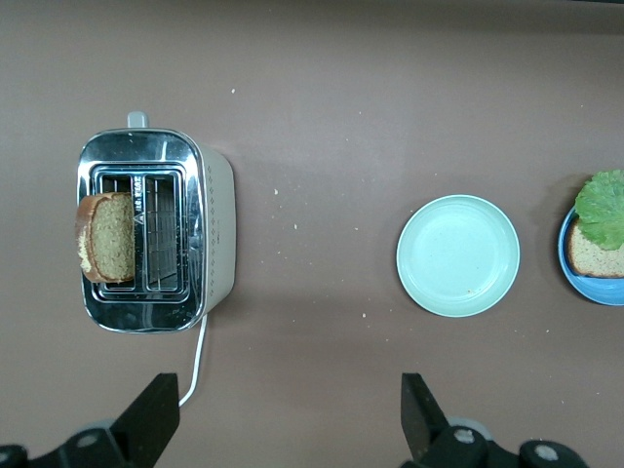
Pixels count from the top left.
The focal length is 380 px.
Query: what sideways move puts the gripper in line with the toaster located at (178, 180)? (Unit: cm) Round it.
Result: left 15
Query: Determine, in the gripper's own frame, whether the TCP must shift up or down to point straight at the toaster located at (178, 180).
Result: up
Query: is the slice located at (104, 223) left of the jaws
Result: yes
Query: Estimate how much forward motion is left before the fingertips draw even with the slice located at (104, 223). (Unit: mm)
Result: 266
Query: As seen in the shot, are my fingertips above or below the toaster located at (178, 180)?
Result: below
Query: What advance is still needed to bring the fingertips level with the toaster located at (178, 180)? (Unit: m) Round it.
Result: 0.29
